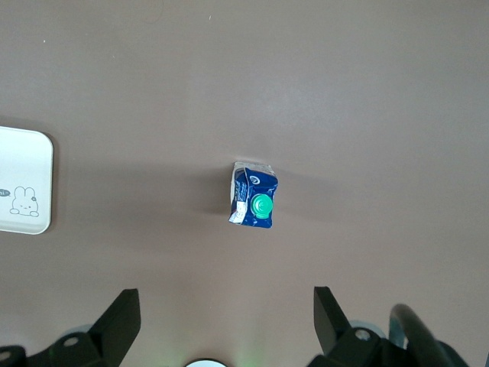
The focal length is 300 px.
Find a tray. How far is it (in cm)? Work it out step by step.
Position in the image: (26, 149)
Opposite edges: (26, 130), (26, 233)
Apparent span = 233 - 130 = 103 px
True span ≈ 22.0 cm
Distance = focal length × true span / apparent span = 300 × 22.0 / 103 = 64.1 cm
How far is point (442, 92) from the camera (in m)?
0.602
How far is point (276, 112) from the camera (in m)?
0.603
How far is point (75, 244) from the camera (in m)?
0.642
